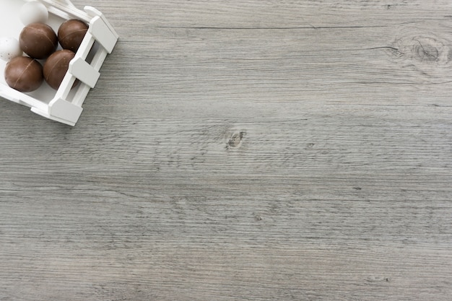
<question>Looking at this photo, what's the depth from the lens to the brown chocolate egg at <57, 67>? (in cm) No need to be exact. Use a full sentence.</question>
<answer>The camera sees the brown chocolate egg at <57, 67> at a depth of 54 centimetres.</answer>
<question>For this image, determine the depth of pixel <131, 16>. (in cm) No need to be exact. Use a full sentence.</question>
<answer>Pixel <131, 16> appears at a camera distance of 59 centimetres.</answer>
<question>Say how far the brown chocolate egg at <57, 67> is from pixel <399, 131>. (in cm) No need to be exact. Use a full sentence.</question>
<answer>Going straight from the brown chocolate egg at <57, 67> to pixel <399, 131> covers 35 centimetres.</answer>
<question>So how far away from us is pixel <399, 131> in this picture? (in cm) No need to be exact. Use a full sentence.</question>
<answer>In this image, the depth of pixel <399, 131> is roughly 57 centimetres.</answer>
